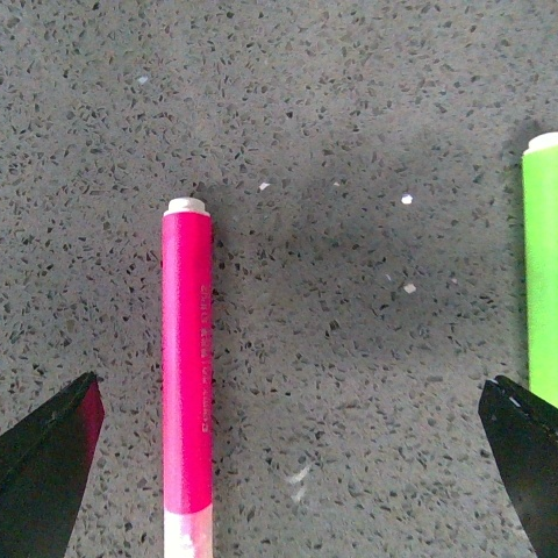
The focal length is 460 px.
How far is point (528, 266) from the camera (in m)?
0.145
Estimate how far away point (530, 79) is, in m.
0.154
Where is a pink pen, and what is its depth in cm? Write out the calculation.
Pixel: (186, 223)
Edge pixels: (163, 377), (210, 377)
Size in the image = 210 - 163 = 47 px
True size ≈ 1.4 cm
Depth = focal length × true size / size in the image = 460 × 1.4 / 47 = 13.7 cm
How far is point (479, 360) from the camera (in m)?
0.148
